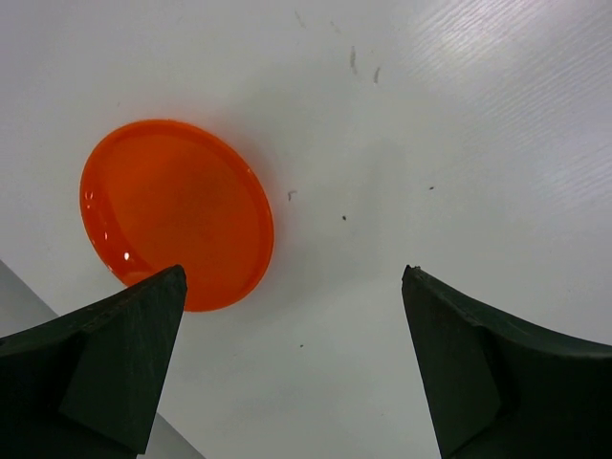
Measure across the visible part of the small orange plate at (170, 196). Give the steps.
Actual size ~ 14.8 cm
Edges: (83, 173), (270, 252)
Size in pixels = sqrt((270 - 83)**2 + (252 - 173)**2) = 203 px
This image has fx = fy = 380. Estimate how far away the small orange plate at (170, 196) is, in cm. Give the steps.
Distance from the camera = focal length * actual size / size in pixels = 380 * 14.8 / 203 = 27.7 cm
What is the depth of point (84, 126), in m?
0.275
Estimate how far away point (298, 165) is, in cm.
26.0
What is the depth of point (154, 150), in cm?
26.1
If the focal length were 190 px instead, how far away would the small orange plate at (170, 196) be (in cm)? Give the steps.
Distance from the camera = focal length * actual size / size in pixels = 190 * 14.8 / 203 = 13.9 cm
